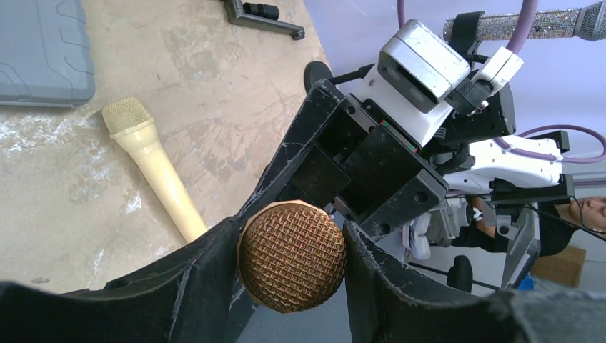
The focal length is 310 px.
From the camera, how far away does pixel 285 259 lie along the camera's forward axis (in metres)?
0.123

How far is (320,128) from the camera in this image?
0.203 meters

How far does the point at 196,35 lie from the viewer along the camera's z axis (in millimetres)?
455

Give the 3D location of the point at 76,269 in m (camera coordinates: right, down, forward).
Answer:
(-0.242, 0.099, 0.317)

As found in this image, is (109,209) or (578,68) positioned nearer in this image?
(109,209)

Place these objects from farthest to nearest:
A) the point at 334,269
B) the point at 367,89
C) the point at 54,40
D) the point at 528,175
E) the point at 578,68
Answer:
the point at 578,68
the point at 528,175
the point at 54,40
the point at 367,89
the point at 334,269

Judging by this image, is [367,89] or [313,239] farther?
[367,89]

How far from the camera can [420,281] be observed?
77mm

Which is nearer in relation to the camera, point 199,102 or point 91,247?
point 91,247

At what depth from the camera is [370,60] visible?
0.733 meters

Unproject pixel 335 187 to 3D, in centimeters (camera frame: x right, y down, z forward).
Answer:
(1.9, 0.9, 20.7)

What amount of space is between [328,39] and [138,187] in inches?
22.03

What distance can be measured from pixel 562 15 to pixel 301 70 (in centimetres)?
44.1

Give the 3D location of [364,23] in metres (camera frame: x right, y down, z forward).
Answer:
(0.127, -0.341, 0.690)

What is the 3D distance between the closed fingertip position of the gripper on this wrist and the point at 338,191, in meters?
0.066

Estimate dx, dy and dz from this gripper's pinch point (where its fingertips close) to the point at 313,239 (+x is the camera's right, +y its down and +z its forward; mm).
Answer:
(10, 2, -23)

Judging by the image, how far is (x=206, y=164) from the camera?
453 millimetres

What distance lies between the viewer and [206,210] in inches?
17.61

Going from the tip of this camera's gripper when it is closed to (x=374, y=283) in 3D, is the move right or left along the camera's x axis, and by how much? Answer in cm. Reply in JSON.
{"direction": "right", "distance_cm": 2.5}

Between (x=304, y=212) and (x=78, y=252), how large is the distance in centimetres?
31.3

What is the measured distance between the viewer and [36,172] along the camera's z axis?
0.297m

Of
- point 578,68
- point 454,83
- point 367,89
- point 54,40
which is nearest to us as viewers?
point 454,83

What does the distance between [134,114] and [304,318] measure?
1.446 ft

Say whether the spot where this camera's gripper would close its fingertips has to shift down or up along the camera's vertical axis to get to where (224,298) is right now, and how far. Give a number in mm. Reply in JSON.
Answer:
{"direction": "down", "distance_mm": 20}

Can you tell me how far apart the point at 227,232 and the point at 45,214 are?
293mm

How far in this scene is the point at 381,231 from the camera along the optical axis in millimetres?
203

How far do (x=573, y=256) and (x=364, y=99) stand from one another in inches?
96.07
